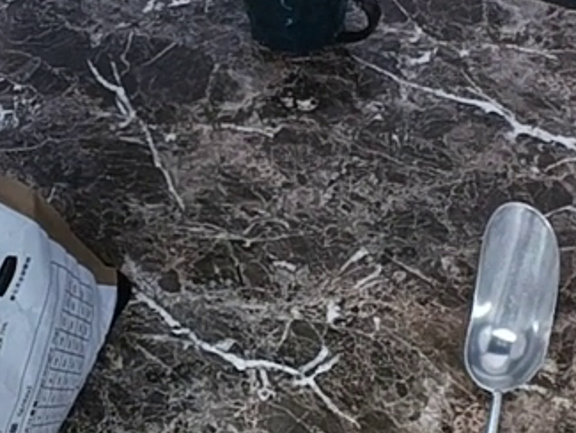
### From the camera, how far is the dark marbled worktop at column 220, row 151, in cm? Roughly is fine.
46

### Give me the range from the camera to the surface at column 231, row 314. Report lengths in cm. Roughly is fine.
41

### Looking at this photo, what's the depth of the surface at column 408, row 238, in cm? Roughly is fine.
43

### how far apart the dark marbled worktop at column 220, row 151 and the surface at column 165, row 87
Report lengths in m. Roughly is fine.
0.08

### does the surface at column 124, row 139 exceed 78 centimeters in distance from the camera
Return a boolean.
False

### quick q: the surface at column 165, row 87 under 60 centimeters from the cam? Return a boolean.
True

